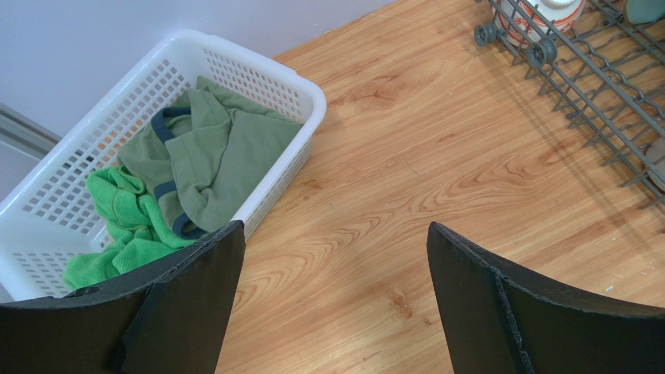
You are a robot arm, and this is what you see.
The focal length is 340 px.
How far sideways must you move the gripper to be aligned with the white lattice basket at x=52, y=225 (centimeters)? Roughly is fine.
left: 35
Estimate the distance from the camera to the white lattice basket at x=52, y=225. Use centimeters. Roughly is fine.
41
